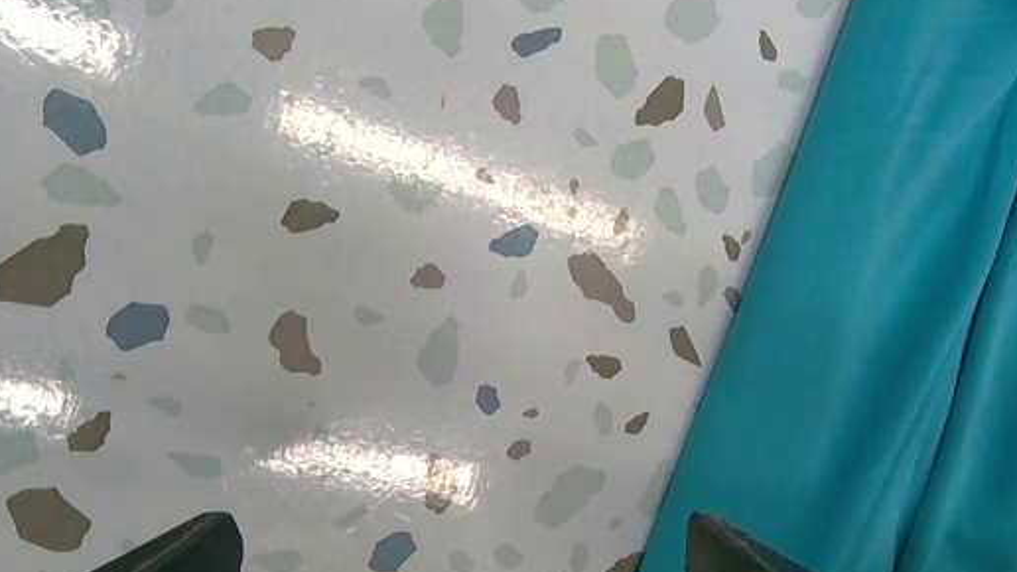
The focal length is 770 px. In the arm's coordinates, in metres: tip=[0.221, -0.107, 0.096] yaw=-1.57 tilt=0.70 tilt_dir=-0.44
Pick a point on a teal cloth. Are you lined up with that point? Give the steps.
Teal cloth: at (915, 367)
Where the gripper would land if lowered straight down: (368, 423)
Gap right in the picture ≈ 0.207 m
Gap up in the picture ≈ 0.008 m
Picture right, in the arm's axes = (cos(yaw), sin(yaw)) = (cos(-1.57), sin(-1.57)) = (0.001, -1.000)
Picture up, in the arm's axes = (-sin(yaw), cos(yaw)) = (1.000, 0.001)
Move = gap right × picture right + gap up × picture up = 0.207 × (0.001, -1.000) + 0.008 × (1.000, 0.001) = (0.008, -0.207) m
Target = tip + move = (0.221, -0.107) + (0.008, -0.207) = (0.229, -0.314) m
Length of the move = √(0.008² + (-0.207)²) = 0.207 m
Lined up (within 0.02 m)? 0.207 ≥ 0.02, so no
